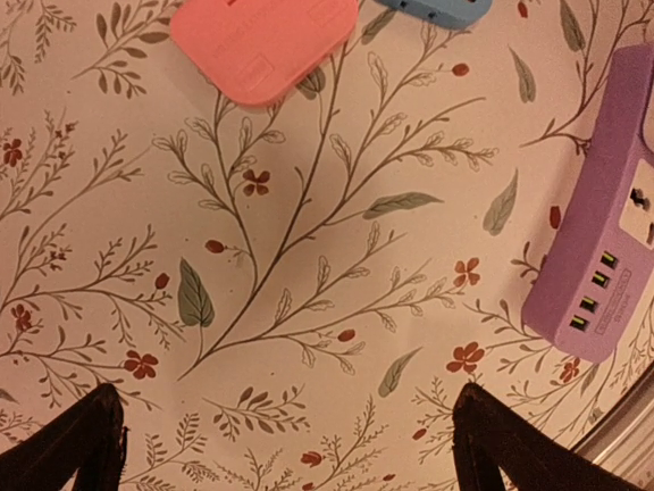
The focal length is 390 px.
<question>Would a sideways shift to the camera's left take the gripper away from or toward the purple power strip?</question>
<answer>away from</answer>
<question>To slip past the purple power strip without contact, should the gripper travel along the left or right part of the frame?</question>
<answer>left</answer>
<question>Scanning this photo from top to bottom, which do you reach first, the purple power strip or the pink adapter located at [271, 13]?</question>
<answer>the pink adapter</answer>
